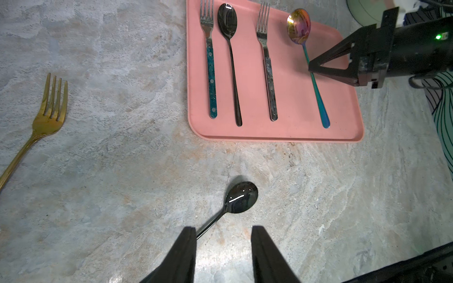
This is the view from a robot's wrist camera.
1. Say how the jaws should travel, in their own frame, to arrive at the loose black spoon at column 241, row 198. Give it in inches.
1.0 right, 3.4 down, 4.4 forward
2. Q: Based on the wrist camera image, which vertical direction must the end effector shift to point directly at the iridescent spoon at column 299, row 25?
up
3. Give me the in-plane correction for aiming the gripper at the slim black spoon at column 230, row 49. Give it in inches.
0.5 right, 4.0 up
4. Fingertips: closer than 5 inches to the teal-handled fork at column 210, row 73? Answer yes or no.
no
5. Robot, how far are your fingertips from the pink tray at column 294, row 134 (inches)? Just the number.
10.0
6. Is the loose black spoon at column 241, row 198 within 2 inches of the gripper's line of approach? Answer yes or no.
no
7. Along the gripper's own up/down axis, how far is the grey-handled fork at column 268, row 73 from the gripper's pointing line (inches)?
2.5 up
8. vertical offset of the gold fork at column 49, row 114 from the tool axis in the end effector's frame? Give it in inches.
1.2 up
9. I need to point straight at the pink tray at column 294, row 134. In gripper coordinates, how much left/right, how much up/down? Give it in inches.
5.3 right, 1.3 down
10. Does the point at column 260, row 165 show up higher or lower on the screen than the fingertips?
higher
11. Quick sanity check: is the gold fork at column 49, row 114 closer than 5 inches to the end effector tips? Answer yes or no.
no
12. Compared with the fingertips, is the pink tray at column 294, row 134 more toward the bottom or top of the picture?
top
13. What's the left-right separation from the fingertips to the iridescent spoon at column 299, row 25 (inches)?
5.8 right
